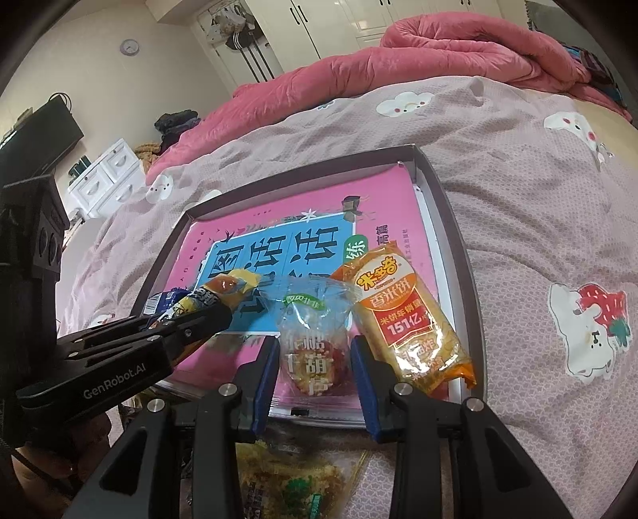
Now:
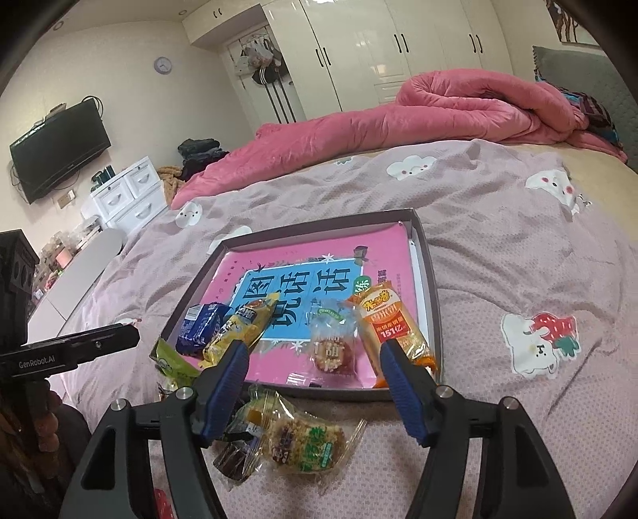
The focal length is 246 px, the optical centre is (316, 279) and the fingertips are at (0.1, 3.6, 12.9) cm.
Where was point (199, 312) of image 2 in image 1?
[158, 304]
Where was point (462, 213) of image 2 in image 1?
[479, 151]
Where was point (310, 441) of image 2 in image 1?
[290, 496]
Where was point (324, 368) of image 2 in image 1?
[308, 391]
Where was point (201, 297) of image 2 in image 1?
[165, 281]
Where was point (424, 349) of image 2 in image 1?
[458, 353]
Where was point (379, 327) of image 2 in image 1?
[385, 318]
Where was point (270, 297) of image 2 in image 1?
[236, 275]
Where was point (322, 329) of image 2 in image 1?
[295, 329]
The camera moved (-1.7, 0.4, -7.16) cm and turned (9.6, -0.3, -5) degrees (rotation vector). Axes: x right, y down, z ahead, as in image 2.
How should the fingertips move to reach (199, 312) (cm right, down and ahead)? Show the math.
Match in image 1: (158, 304)
Lens distortion: too large to triangulate
Depth ~ 26.9 cm
Right of the camera ~ -14.0 cm
Down from the camera ~ 4.0 cm
Offset = (right, down, depth) - fingertips = (-14.0, 4.0, 26.9) - (0.1, 3.6, 12.9) = (-14.1, 0.4, 14.0) cm
Between the fingers? no
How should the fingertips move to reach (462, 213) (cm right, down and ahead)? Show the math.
Match in image 1: (479, 151)
Lens distortion: too large to triangulate
Depth ~ 26.2 cm
Right of the camera ~ 18.4 cm
Down from the camera ~ -8.3 cm
Offset = (right, down, depth) - fingertips = (18.4, -8.3, 26.2) - (0.1, 3.6, 12.9) = (18.3, -11.9, 13.3) cm
Between the fingers? no
